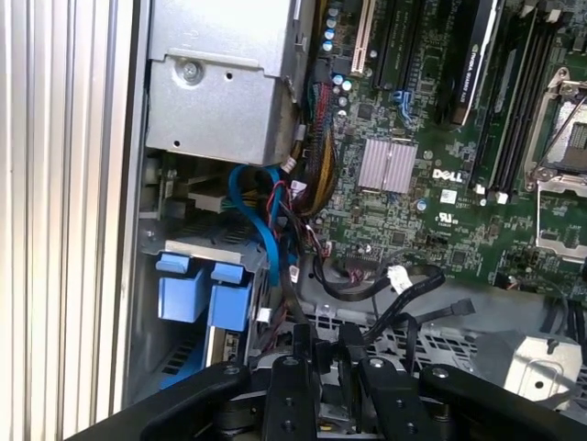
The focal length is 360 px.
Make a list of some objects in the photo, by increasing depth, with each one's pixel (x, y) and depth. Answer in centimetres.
- silver metal power supply: [227, 76], 17.8 cm
- black sleeved cable: [435, 277], 20.7 cm
- black sleeved cable: [292, 301], 23.8 cm
- blue flat cable: [271, 245], 24.6 cm
- black sleeved cable: [413, 326], 28.3 cm
- blue flat cable: [403, 98], 29.6 cm
- silver heatsink: [385, 165], 31.1 cm
- green motherboard: [475, 238], 32.6 cm
- black sleeved cable: [464, 307], 33.2 cm
- black sleeved cable: [571, 330], 34.1 cm
- black sleeved cable: [547, 326], 34.9 cm

